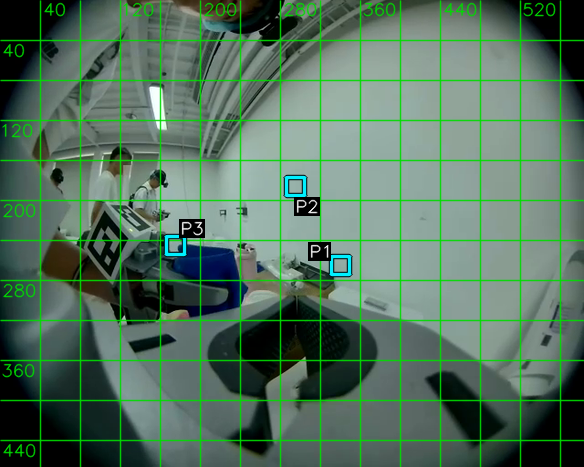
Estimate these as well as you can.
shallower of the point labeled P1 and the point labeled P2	point labeled P1
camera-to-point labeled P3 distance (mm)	2789
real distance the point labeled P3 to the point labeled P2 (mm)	3527
